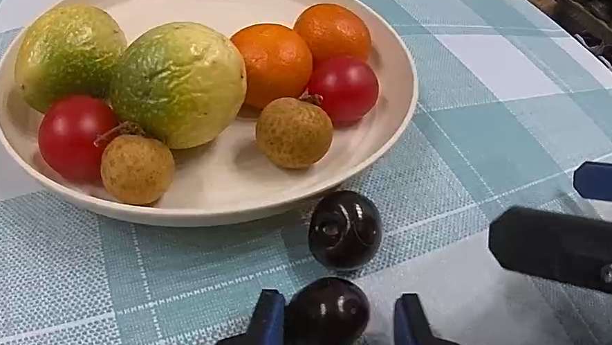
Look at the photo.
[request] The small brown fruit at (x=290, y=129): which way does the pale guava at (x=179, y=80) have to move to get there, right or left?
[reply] Right.
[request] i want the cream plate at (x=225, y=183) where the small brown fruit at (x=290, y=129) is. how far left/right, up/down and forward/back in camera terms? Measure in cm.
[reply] Right: 3.0 cm; up: 2.2 cm; back: 1.0 cm.
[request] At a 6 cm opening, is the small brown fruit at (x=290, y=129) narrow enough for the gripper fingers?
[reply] Yes.
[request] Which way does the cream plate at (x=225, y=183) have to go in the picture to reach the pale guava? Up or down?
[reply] Up.
